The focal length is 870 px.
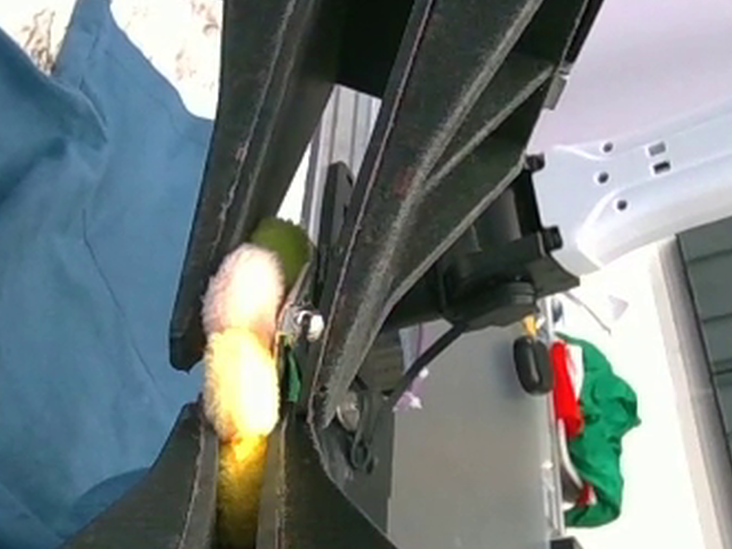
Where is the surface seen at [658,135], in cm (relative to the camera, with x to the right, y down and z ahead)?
(15.3, -7.3, 47.2)

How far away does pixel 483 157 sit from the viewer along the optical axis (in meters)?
0.177

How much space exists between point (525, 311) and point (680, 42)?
1.207 feet

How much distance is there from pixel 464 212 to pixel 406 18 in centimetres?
4.1

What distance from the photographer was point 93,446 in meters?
0.311

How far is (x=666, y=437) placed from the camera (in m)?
2.492

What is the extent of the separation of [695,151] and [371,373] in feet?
0.744

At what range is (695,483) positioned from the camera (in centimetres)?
241.7

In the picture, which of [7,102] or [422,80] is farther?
[7,102]

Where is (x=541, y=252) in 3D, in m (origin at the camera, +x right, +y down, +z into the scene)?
(0.095, -0.012, 0.483)

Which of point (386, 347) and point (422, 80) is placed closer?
point (422, 80)

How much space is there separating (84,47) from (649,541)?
198.4cm

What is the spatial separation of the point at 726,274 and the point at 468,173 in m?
2.797

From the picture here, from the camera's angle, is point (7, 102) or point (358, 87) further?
point (7, 102)

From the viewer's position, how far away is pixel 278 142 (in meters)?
0.145

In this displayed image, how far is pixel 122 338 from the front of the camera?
0.343 metres

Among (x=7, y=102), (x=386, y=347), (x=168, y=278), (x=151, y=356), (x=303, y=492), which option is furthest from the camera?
(x=386, y=347)

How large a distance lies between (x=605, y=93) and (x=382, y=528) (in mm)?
463

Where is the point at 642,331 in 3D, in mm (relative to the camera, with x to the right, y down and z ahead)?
(818, 173, 2638)

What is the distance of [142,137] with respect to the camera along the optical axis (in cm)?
39.3

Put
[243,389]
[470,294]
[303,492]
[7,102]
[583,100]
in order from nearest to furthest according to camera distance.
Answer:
[303,492]
[243,389]
[7,102]
[470,294]
[583,100]

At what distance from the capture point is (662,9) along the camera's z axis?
2.439ft

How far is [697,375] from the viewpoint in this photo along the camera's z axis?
259.5cm
